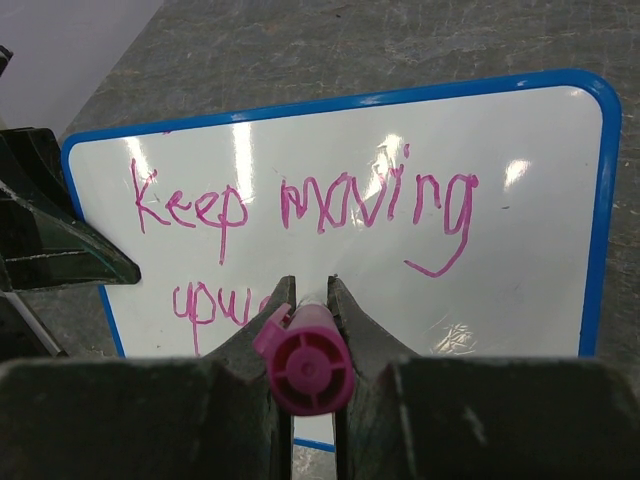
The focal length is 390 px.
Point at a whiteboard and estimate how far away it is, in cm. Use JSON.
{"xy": [454, 200], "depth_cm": 17.7}
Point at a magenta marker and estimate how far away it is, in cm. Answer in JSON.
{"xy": [303, 349], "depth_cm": 7.1}
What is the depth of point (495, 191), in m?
0.170
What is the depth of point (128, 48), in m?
0.605
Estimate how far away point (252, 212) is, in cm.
21.6
